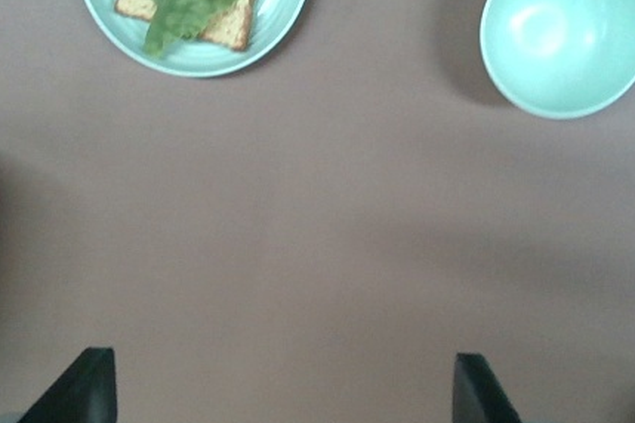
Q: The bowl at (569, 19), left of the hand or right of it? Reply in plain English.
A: Right, no doubt.
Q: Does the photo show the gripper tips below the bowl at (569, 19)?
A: Yes.
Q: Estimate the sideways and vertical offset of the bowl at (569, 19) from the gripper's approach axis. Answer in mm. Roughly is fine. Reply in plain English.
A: It's 218 mm to the right and 158 mm up.
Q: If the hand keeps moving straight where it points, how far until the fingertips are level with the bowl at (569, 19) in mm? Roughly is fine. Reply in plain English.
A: It's 333 mm.
